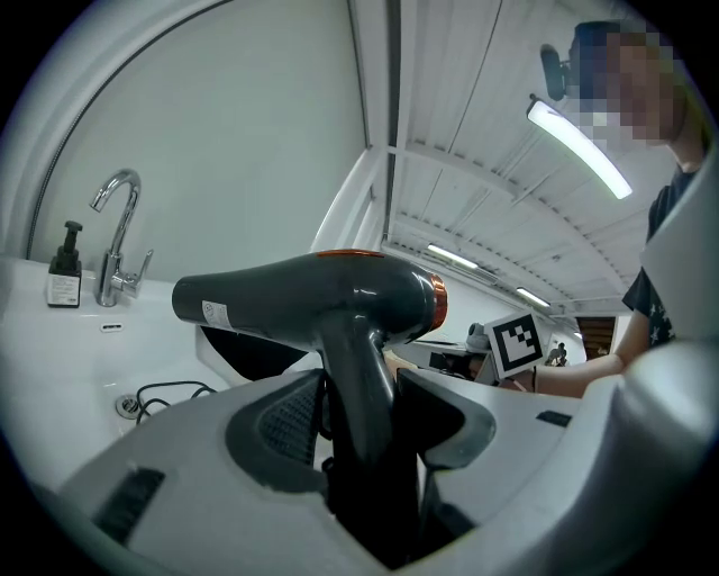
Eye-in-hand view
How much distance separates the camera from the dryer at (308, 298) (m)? roughly 0.11 m
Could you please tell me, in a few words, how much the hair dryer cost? Can't tell from the photo.
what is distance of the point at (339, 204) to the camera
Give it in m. roughly 1.54 m
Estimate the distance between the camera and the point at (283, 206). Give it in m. roughly 0.90 m
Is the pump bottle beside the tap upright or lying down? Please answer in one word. Upright
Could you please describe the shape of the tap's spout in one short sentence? The spout is curved like an upside-down hook.
